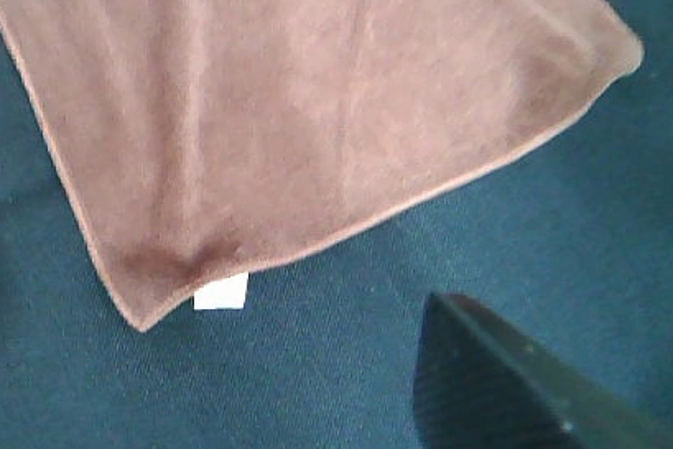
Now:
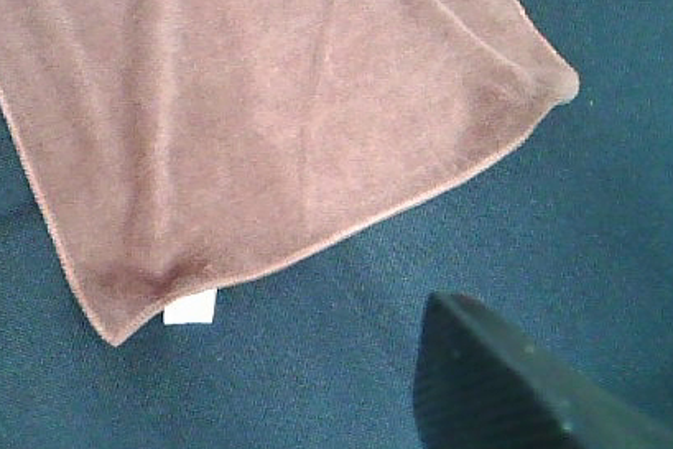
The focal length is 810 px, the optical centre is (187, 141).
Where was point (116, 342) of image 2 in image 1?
[143, 328]
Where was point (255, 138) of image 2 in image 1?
[291, 113]
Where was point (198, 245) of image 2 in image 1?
[228, 226]
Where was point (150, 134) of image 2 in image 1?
[179, 107]
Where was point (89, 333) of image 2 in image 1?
[115, 317]
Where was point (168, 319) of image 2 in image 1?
[198, 305]
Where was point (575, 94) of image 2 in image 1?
[637, 66]
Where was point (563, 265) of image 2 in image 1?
[618, 249]
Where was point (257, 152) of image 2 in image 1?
[293, 127]
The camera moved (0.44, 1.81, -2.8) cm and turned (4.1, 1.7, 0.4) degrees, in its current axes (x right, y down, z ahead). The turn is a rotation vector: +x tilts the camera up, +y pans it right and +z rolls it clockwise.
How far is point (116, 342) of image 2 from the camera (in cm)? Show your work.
Same point in image 1: (143, 328)
Lens distortion: small
Corrected for the turn = (143, 328) rotated by (-4.1, -1.7, -0.4) degrees = (119, 391)
Disparity in y = 391 − 342 = 49 px
Pixels from centre = 391 − 141 = 250 px
Depth = (focal length × move down − pixels from centre × move ahead) ÷ disparity = (810 × 1.81 − 250 × (-2.8)) ÷ 49 = (1466.1 − (-700)) ÷ 49 = 2166.1 ÷ 49 = 44.2 cm
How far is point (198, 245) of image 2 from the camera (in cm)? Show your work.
Same point in image 1: (228, 226)
Lens distortion: small
Corrected for the turn = (228, 226) rotated by (-4.1, -1.7, -0.4) degrees = (205, 285)
Disparity in y = 285 − 245 = 40 px
Pixels from centre = 285 − 141 = 144 px
Depth = (focal length × move down − pixels from centre × move ahead) ÷ disparity = (810 × 1.81 − 144 × (-2.8)) ÷ 40 = (1466.1 − (-403.2)) ÷ 40 = 1869.3 ÷ 40 = 46.7 cm
